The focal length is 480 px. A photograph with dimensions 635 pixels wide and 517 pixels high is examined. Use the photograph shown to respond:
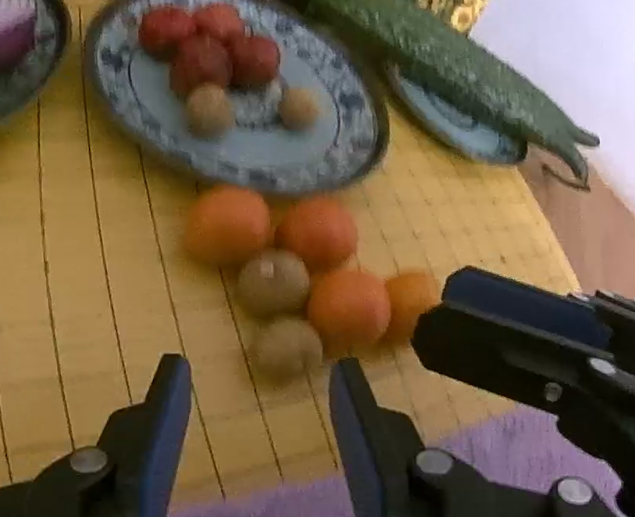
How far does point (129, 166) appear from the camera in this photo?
0.659 feet

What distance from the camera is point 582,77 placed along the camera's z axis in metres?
0.430

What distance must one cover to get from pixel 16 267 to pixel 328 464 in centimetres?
14.3

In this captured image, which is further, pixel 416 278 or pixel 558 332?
pixel 416 278

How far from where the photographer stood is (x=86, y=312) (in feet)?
0.529

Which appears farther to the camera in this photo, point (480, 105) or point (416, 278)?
point (480, 105)

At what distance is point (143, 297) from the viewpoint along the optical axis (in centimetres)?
17.5

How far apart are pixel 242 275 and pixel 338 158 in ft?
0.331

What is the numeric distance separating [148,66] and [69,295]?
136mm

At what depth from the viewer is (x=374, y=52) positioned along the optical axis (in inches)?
12.49

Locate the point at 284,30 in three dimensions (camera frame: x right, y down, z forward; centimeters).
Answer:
(-1.9, -15.5, 29.8)

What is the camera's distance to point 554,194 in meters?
0.400

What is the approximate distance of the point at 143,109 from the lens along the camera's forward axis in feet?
0.700

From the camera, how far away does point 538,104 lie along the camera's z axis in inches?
14.15

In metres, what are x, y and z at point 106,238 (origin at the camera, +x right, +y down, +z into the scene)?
(-0.085, -0.008, 0.179)

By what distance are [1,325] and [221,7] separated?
0.206m

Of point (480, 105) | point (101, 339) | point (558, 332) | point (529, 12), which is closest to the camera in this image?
point (558, 332)

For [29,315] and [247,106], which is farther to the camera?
[247,106]

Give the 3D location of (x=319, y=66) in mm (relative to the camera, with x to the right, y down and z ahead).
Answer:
(4, -126, 297)

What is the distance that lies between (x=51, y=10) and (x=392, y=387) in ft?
0.857

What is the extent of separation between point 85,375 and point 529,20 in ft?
1.605

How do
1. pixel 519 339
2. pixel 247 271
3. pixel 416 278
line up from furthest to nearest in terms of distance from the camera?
pixel 416 278 → pixel 247 271 → pixel 519 339

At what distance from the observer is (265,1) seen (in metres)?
0.296
